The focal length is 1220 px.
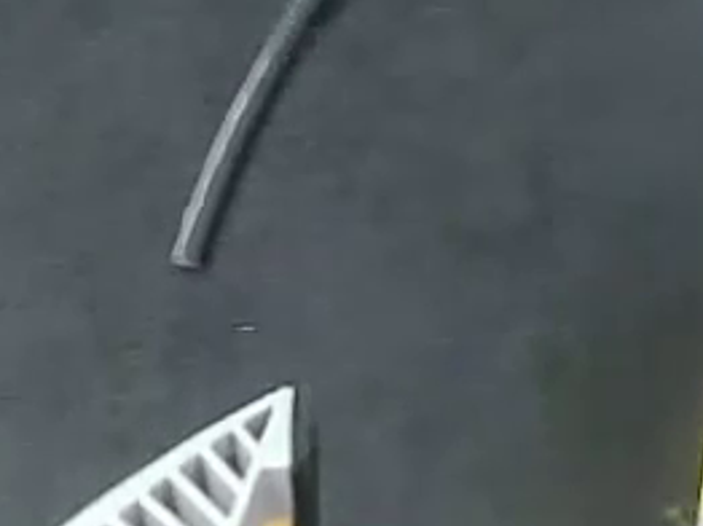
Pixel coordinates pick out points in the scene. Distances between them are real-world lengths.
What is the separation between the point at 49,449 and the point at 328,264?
5.8 cm

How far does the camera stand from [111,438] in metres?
0.212

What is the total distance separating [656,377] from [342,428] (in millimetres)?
53

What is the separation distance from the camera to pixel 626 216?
20.8cm

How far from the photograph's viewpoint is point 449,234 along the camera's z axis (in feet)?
0.693

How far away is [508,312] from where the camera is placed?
0.682 feet

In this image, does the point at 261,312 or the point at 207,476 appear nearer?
the point at 207,476

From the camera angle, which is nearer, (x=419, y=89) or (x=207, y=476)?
(x=207, y=476)

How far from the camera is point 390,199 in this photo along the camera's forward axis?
214 mm

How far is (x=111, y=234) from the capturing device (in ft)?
0.716

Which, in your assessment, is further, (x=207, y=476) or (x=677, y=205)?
(x=677, y=205)

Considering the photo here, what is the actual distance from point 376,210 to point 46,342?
0.063 metres

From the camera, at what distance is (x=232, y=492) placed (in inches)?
4.38

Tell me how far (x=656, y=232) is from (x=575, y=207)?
1.4cm

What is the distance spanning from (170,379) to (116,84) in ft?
0.182

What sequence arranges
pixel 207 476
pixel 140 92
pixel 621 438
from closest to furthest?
pixel 207 476 → pixel 621 438 → pixel 140 92

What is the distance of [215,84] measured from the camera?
0.726ft

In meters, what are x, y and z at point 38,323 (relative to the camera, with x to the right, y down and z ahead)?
(-0.055, 0.011, 0.217)

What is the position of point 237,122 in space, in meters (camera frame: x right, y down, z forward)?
(-0.020, -0.025, 0.219)

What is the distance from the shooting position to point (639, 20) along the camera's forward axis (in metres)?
0.215

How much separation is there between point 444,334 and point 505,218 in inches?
0.90

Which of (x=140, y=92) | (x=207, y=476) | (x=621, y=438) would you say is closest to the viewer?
(x=207, y=476)

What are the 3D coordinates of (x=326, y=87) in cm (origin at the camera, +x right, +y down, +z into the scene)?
(-0.5, -3.2, 21.9)
